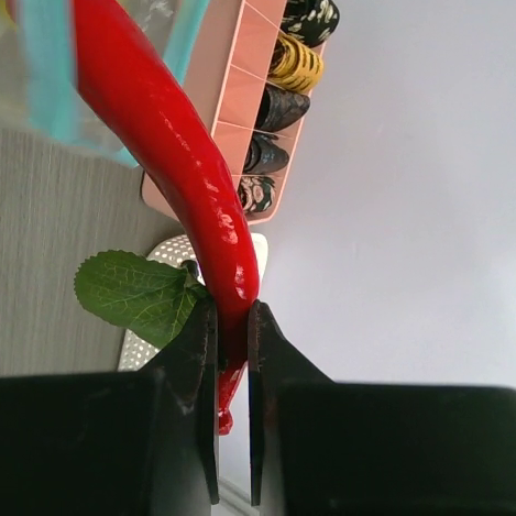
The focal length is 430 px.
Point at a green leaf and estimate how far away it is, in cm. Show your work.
Location: (144, 296)
Endpoints: (120, 326), (153, 261)
Apparent size = sqrt((153 - 120)^2 + (326 - 261)^2) = 73 px
Real size: about 2.5 cm
Distance from the camera = focal length * real size / apparent size = 430 * 2.5 / 73 = 14.7 cm
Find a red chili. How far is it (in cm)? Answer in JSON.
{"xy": [129, 87], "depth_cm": 10.6}
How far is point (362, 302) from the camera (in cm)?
64.4
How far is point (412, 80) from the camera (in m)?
0.56
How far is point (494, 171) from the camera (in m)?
0.54
